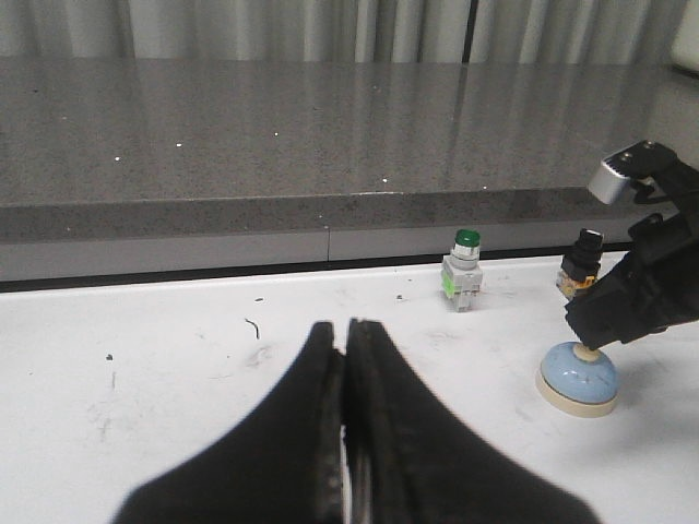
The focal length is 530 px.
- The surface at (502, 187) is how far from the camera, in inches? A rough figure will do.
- Maybe 23 inches.
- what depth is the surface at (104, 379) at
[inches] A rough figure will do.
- About 17 inches from the camera.
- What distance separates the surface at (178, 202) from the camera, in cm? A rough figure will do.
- The surface at (178, 202) sits about 53 centimetres away.
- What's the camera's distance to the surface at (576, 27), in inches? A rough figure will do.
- Looks like 47 inches.
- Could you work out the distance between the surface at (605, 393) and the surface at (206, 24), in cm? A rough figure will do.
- Approximately 100 centimetres.
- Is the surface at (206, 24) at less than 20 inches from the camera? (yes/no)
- No.
